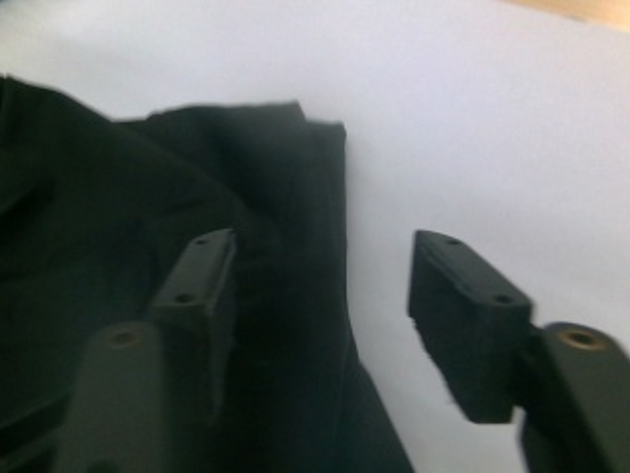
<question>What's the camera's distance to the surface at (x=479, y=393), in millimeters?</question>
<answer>74 mm.</answer>
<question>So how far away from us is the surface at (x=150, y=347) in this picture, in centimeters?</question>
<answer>6.4 cm.</answer>
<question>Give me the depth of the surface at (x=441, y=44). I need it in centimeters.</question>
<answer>26.6 cm.</answer>
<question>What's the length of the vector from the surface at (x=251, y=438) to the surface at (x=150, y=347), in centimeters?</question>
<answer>6.6 cm.</answer>
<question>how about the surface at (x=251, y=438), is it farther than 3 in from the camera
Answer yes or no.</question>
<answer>Yes.</answer>
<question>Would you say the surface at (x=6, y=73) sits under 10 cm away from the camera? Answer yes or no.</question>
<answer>No.</answer>
